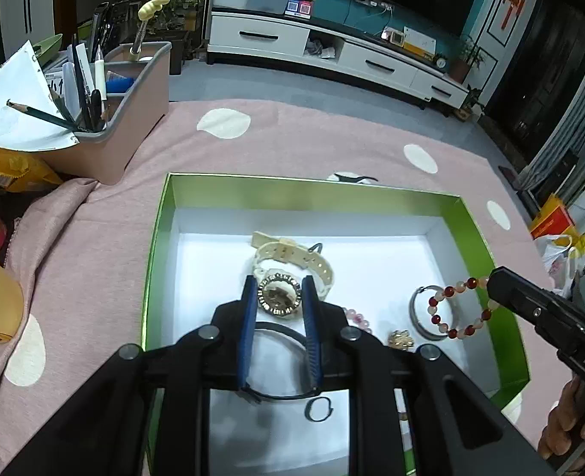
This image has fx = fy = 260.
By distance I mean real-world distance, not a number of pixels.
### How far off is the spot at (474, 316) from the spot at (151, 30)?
Roughly 1.910 metres.

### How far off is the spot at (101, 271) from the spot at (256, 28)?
Roughly 1.588 metres.

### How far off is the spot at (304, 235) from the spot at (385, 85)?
Roughly 1.833 metres.

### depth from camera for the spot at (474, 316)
Roughly 0.209 metres.

